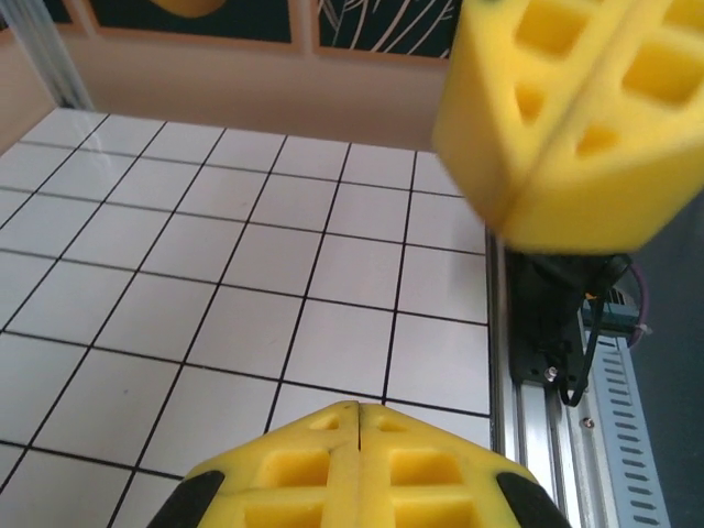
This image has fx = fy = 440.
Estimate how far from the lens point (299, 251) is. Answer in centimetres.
52.3 centimetres
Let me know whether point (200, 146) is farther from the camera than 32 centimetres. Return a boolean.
true
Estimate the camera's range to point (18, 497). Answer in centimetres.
35.1 centimetres
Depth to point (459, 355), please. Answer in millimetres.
437 millimetres
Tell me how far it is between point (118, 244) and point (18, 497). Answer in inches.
10.9 inches
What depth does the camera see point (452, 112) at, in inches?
3.2 inches
